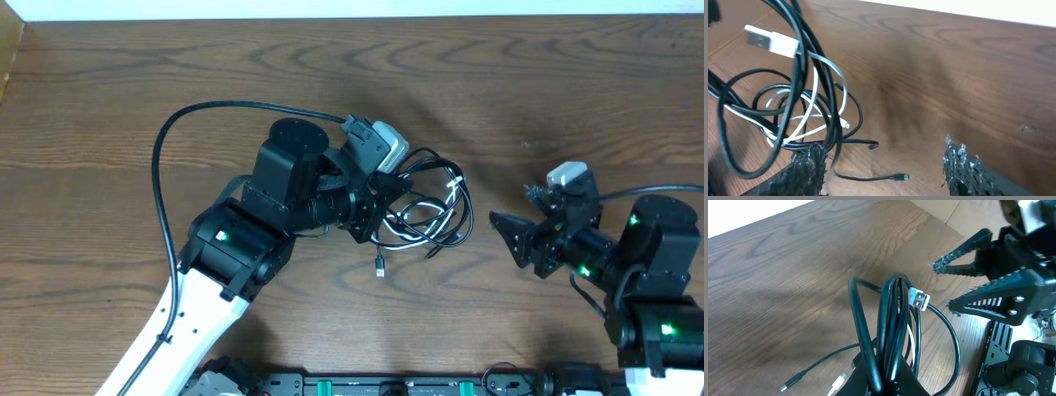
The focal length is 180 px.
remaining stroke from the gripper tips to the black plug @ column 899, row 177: 6.1 inches
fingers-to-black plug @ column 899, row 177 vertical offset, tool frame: Down by 7.5 inches
